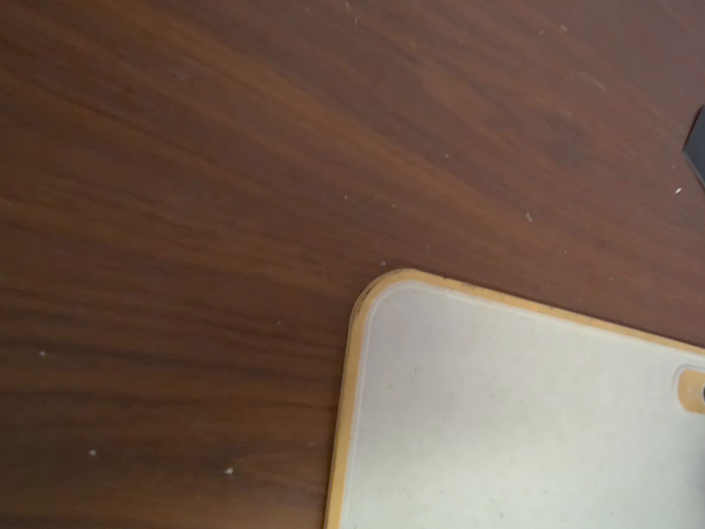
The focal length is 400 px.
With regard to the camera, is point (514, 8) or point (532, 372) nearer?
point (532, 372)

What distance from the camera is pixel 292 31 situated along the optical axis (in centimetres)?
19.3

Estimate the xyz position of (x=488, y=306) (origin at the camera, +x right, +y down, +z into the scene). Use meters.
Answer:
(0.065, 0.019, 0.183)

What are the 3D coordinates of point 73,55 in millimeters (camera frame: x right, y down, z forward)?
(-91, -65, 165)

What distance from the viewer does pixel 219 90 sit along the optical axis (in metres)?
0.177

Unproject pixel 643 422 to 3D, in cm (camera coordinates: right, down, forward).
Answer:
(16.2, 8.2, 19.3)

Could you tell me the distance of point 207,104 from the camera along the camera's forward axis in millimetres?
174

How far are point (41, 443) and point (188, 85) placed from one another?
0.405 feet

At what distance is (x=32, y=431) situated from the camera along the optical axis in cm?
13.3

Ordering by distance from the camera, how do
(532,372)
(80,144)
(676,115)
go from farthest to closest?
(676,115), (532,372), (80,144)

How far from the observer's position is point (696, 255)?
9.67 inches

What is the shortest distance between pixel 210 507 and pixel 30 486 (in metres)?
0.049

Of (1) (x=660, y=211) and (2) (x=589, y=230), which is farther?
(1) (x=660, y=211)

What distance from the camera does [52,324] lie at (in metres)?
0.142

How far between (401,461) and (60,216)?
14.3 cm

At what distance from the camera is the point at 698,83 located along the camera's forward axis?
0.292m

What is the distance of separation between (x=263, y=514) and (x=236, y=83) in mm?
154

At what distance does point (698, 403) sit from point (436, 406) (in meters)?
0.184

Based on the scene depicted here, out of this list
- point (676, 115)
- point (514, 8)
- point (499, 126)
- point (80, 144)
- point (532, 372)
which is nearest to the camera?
point (80, 144)

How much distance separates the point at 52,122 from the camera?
0.158 metres

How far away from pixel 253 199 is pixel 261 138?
25 millimetres

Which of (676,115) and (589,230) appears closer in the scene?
(589,230)

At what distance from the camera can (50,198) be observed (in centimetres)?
15.1
